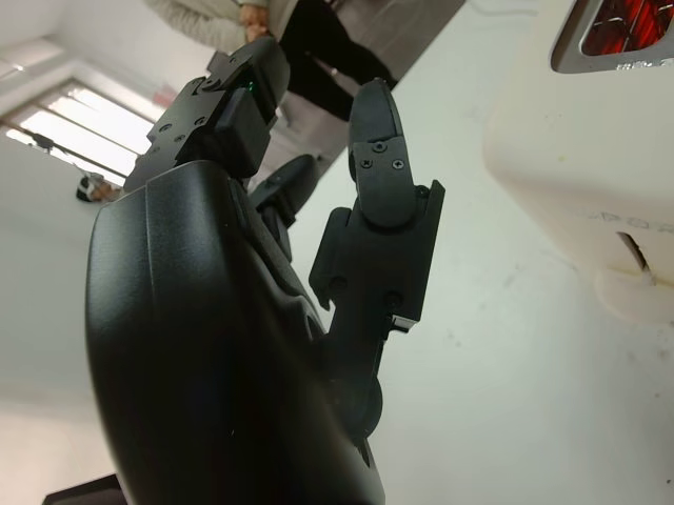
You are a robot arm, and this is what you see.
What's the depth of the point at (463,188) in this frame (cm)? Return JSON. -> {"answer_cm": 27.3}
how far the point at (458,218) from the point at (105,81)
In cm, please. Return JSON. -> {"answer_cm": 311.1}
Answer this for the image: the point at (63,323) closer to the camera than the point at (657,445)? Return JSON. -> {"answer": false}
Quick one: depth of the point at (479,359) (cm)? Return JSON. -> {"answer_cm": 21.7}
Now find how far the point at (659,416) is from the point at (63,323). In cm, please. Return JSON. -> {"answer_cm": 176.3}
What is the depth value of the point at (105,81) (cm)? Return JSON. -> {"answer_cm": 242.5}
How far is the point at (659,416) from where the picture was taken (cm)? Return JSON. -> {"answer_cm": 14.4}
